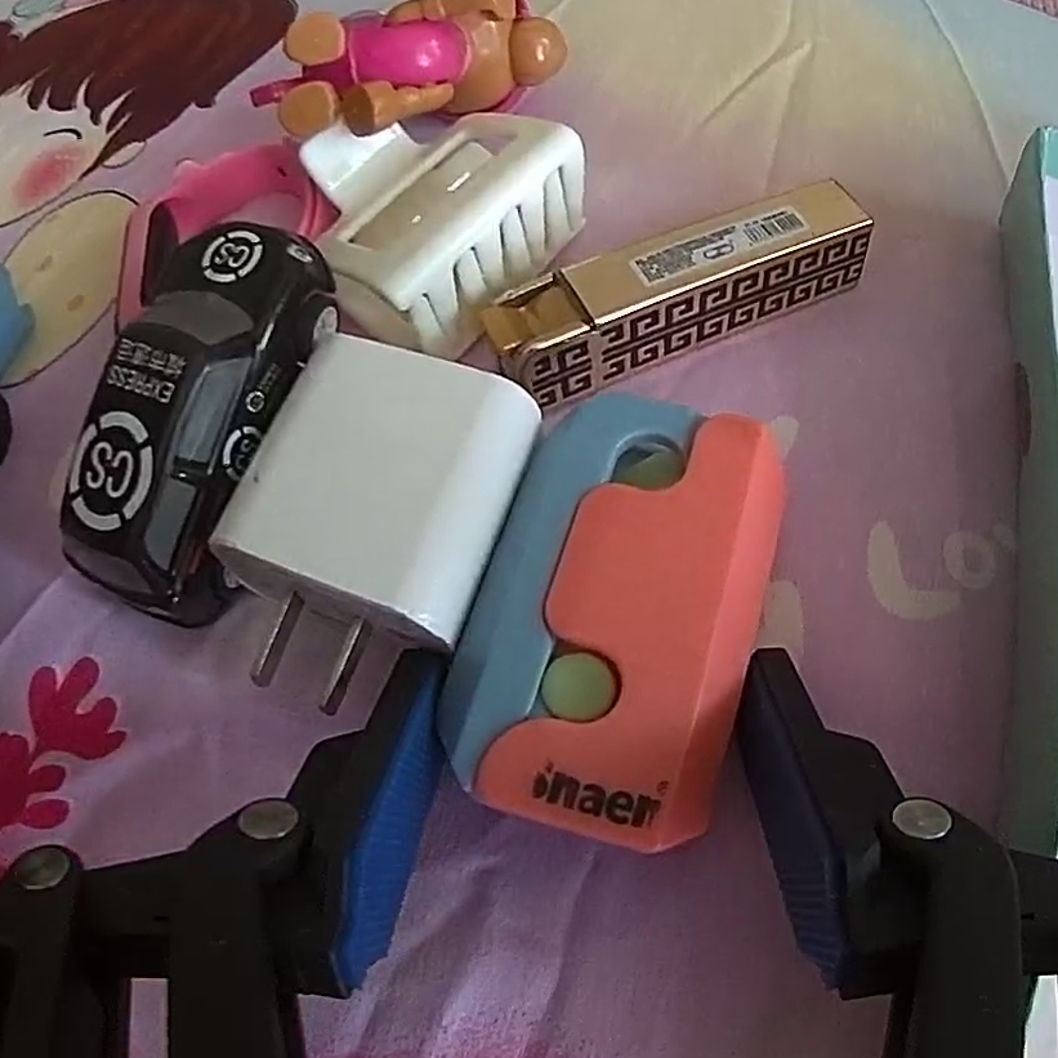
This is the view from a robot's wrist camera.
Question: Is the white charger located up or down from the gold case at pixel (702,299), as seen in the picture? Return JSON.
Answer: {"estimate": "down"}

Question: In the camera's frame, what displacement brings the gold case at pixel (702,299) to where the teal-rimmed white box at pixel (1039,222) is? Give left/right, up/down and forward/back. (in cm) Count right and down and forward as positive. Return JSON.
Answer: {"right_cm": 6.9, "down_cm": -1.8, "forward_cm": -1.1}

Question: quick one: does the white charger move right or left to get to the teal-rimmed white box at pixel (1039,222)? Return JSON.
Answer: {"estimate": "right"}

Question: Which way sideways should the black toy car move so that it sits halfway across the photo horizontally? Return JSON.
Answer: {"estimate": "right"}

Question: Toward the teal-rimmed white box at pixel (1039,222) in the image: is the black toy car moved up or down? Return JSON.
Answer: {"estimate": "up"}

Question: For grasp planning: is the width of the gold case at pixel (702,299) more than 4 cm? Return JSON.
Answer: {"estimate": false}

